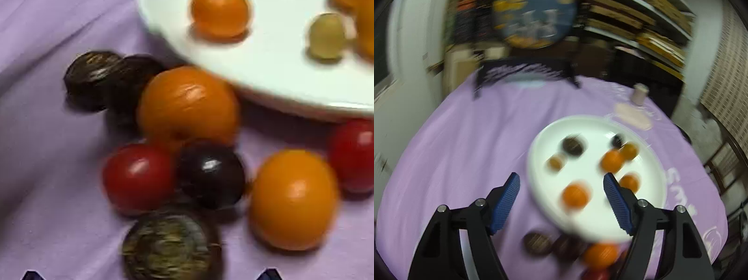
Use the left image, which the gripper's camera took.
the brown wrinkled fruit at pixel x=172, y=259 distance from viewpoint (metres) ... 0.137
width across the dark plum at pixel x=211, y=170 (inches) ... 1.1
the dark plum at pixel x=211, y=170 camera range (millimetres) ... 147
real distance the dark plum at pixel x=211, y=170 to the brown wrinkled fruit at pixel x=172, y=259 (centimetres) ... 3.5
